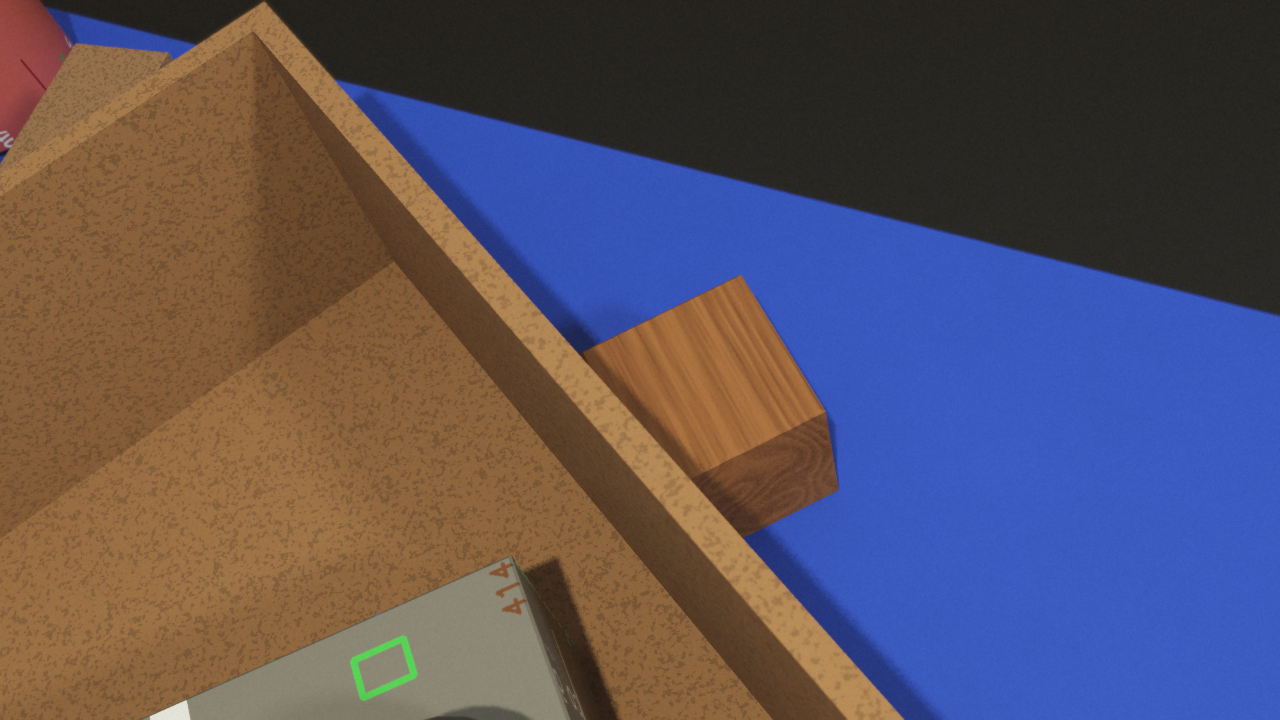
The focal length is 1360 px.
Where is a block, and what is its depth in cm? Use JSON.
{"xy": [725, 404], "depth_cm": 37.4}
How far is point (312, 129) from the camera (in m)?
0.425
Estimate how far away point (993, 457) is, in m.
0.407
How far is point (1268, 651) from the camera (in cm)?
36.4
